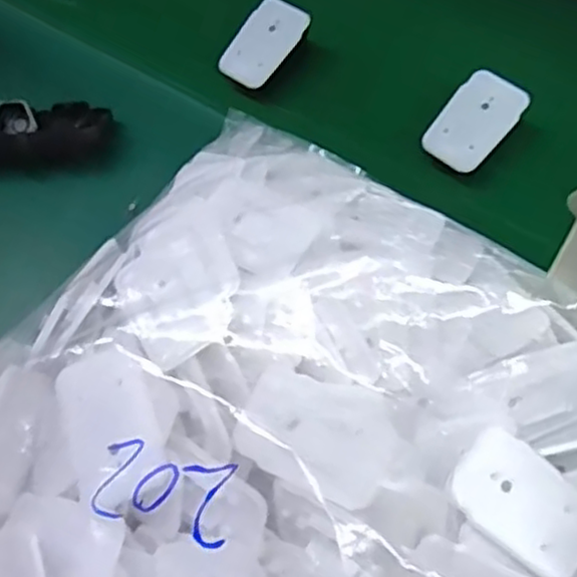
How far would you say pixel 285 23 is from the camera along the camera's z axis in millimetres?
511

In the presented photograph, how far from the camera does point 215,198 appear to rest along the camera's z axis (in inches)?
15.45

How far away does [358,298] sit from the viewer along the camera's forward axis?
34.3cm

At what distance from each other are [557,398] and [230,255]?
182mm

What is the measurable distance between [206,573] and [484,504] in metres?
0.129

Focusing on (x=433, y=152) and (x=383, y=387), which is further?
(x=433, y=152)

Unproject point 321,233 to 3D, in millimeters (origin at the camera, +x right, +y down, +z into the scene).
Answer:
(17, -29, 371)

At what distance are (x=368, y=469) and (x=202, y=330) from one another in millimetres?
99

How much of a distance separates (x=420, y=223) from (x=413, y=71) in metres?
0.381

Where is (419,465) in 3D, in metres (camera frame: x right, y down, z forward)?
(0.060, 0.080, 0.336)

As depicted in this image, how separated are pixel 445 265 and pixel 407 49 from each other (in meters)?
0.401

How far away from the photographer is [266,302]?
1.113 feet

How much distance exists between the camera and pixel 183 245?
372 millimetres

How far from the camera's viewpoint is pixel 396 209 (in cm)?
39.4

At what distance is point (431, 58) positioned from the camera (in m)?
0.712

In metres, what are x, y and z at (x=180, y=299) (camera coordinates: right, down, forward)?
(-0.052, 0.004, 0.345)

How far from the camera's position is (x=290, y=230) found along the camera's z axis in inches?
14.66

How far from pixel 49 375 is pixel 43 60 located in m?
0.371

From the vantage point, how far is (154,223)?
1.288 ft
